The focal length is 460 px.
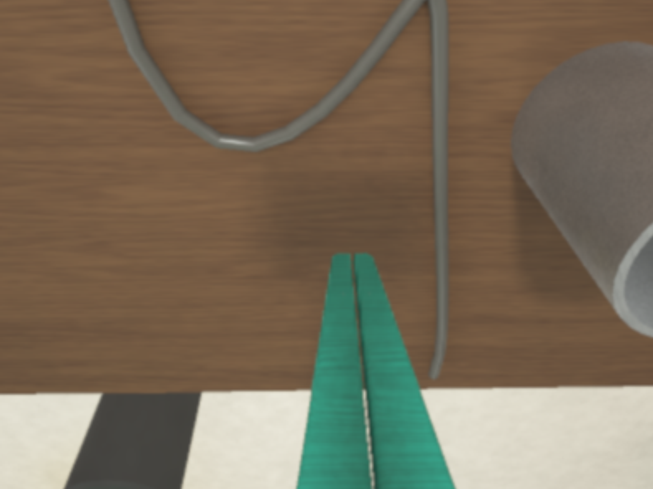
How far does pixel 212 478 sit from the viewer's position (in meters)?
1.808

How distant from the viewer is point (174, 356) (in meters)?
0.286

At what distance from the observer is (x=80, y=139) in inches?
7.46

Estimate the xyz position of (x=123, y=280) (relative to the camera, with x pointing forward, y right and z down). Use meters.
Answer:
(0.243, -0.107, 0.018)

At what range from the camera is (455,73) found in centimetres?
17.6

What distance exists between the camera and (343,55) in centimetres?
17.0

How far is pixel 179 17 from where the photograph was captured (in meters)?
0.159

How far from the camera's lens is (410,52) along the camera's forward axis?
17.0cm

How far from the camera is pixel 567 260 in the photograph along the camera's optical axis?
24.2 centimetres

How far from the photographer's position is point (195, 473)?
1.779 meters
